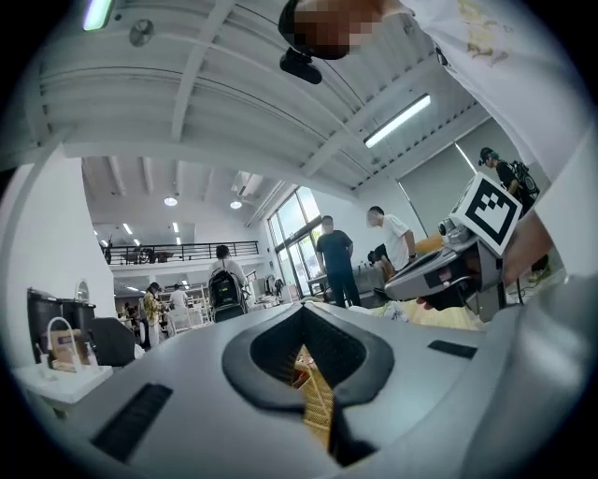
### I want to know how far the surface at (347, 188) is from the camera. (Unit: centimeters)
333.1

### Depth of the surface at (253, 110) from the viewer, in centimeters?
121.9

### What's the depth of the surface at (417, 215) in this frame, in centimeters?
267.6

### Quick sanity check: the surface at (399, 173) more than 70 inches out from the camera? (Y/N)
Y

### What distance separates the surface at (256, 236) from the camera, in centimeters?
640.4

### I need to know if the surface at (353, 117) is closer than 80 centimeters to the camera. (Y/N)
N

